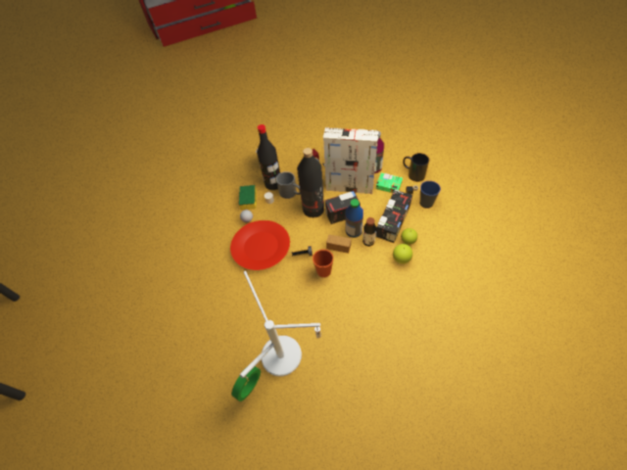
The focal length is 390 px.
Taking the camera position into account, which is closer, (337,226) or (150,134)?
(337,226)

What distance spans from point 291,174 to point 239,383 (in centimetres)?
84.0

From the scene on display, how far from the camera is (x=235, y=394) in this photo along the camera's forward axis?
41.72 inches

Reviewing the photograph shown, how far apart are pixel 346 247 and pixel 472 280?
44.7 cm

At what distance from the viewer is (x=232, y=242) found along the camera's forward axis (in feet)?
4.85

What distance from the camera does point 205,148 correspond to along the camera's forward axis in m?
1.82

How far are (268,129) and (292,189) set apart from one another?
1.483ft

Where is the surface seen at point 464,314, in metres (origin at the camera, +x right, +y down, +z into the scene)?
(0.492, 0.259, 1.271)

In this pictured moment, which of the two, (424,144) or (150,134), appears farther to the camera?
(150,134)

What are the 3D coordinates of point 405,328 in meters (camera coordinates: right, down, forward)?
(0.294, 0.301, 1.257)

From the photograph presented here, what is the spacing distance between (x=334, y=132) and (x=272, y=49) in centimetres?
117.9

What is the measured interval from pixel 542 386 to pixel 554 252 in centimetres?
49.3

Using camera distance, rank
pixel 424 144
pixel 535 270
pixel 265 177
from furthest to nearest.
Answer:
pixel 424 144
pixel 265 177
pixel 535 270

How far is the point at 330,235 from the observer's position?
143.2 centimetres

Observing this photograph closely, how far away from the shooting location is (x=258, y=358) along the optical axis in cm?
106.1

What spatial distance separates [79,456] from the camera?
43.39 inches

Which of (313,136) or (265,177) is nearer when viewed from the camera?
(265,177)

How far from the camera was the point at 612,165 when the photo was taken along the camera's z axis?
5.244ft

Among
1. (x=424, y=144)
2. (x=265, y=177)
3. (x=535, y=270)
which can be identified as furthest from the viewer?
(x=424, y=144)

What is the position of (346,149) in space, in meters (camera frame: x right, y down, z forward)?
(0.119, -0.311, 1.418)

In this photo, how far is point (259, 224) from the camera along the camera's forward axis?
1.52 m

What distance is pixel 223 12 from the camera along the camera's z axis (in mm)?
2370

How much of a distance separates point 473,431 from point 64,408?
1.20m
